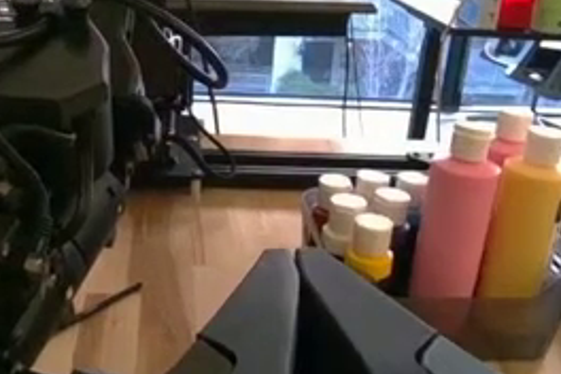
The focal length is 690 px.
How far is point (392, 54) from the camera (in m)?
3.53
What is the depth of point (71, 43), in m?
0.32
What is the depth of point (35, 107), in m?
0.28
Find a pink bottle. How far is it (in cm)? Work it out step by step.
Pixel: (462, 224)
Endpoints: (437, 297), (476, 123)
Span in the image = √((476 - 437)² + (297 - 123)²) = 178 px
True span ≈ 12.9 cm
Distance = focal length × true span / span in the image = 690 × 12.9 / 178 = 50.0 cm
